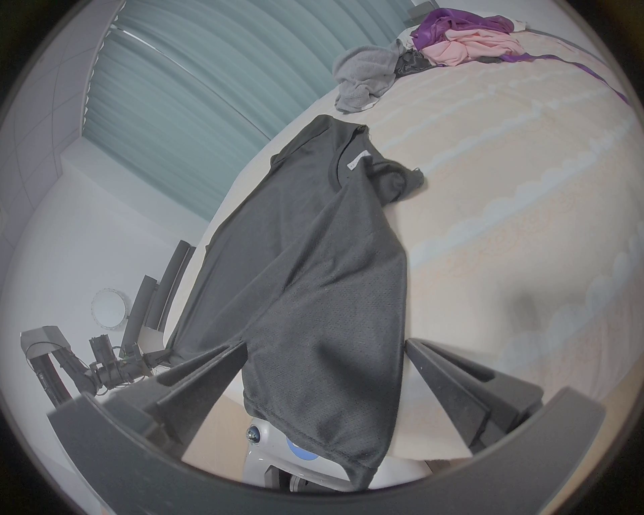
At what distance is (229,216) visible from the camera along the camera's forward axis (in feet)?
1.62

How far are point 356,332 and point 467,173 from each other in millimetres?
145

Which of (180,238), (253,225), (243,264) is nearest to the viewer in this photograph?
(243,264)

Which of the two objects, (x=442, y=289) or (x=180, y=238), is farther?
(x=180, y=238)

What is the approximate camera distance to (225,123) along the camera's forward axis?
1.25 meters

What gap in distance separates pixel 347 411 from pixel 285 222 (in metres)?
0.22

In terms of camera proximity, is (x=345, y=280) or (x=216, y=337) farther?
(x=216, y=337)

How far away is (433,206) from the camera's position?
0.372ft

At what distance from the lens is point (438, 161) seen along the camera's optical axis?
0.412ft

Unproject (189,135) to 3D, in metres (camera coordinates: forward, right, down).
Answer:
(1.274, -1.350, -1.247)

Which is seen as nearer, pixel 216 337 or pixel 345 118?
pixel 216 337

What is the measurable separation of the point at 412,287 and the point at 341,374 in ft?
0.23

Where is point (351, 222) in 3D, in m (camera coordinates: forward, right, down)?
(0.140, 0.025, -0.029)

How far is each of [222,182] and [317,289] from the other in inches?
87.91

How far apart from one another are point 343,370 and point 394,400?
34mm

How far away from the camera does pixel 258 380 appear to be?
131 mm

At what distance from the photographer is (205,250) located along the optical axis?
0.64 meters

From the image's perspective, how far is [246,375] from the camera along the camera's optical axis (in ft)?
0.47

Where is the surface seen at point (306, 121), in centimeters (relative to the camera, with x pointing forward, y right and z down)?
(63.0, -6.6, -58.5)

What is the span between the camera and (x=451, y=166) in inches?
4.50

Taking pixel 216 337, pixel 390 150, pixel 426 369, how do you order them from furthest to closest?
1. pixel 216 337
2. pixel 390 150
3. pixel 426 369

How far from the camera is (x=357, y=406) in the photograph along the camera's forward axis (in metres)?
0.08

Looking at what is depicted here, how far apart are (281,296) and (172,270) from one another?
244.2cm
